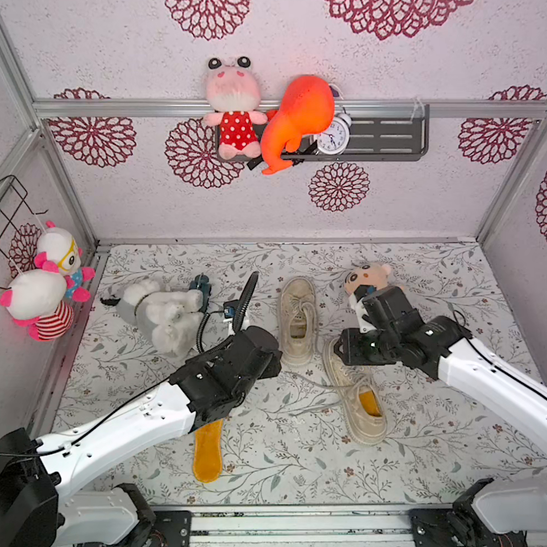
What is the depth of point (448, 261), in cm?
119.3
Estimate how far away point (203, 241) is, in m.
1.253
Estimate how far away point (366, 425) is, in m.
0.825
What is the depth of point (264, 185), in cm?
113.6
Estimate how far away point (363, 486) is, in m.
0.810
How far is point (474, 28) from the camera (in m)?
0.834
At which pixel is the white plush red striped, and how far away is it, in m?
(34, 300), 0.867 m
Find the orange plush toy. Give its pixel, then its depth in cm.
(306, 108), 84.3 cm
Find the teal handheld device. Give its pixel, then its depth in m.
(201, 282), 1.023 m
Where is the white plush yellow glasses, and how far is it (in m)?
(57, 251), 0.955 m
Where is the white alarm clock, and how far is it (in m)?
(335, 140), 0.919 m
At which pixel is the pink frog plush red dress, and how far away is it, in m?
(234, 89), 0.835 m
